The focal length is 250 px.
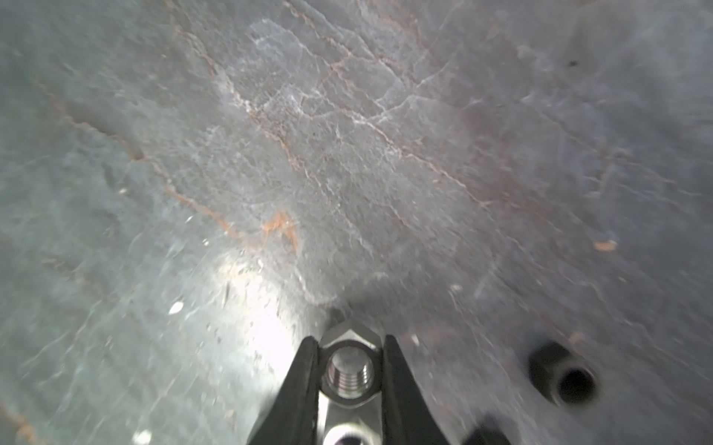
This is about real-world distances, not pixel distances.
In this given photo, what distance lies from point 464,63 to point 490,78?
0.042ft

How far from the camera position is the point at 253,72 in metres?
0.11

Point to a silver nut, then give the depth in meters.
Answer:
(349, 372), 0.075 meters

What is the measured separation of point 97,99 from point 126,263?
68 mm

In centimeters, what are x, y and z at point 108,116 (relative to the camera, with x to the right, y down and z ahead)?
(-10.6, -4.0, 10.9)

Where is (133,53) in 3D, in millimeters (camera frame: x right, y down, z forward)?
(-94, -65, 108)

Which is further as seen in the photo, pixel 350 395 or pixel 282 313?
pixel 282 313

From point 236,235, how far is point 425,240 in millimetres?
83

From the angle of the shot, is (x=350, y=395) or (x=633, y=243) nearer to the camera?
(x=350, y=395)

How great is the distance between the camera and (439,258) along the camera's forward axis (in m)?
0.11

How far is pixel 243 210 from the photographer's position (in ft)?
0.36

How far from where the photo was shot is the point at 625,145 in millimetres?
106

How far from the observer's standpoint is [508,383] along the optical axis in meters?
0.11

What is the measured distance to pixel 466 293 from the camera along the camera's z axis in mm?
110

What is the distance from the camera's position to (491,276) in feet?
0.36

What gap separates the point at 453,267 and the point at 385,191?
0.04 meters

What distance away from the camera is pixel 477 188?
0.353 ft

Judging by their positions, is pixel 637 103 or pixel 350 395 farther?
pixel 637 103
